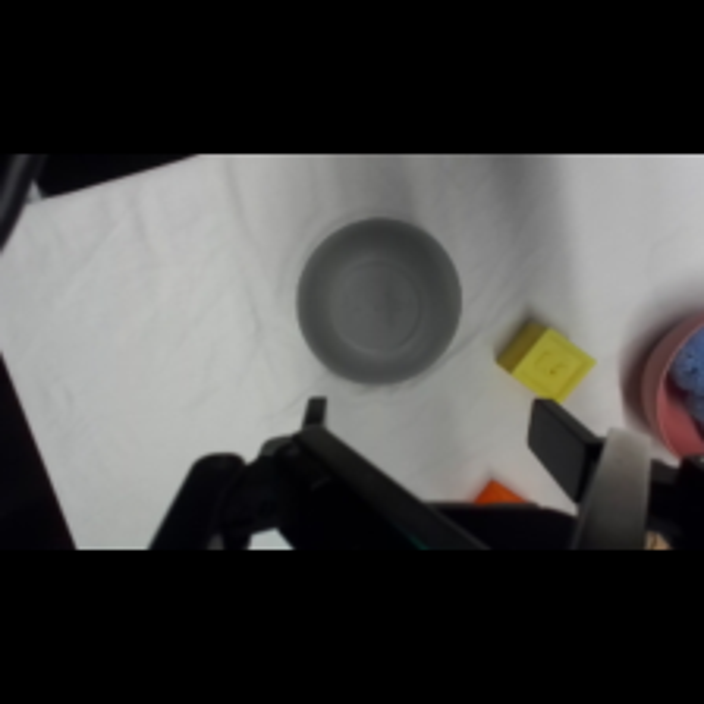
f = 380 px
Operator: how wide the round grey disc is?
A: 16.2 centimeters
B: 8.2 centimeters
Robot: A: 16.2 centimeters
